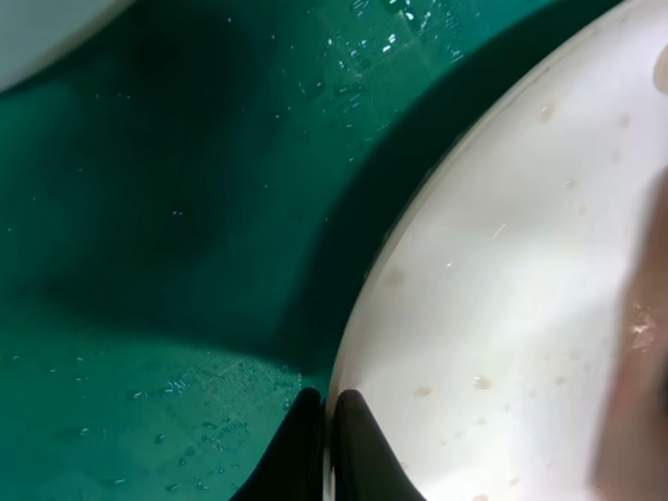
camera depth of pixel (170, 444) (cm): 10.6
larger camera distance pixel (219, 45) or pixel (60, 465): pixel (60, 465)
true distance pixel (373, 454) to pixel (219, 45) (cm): 7.2
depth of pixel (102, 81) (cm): 7.7
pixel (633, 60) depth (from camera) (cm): 9.0
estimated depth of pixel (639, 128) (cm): 9.6
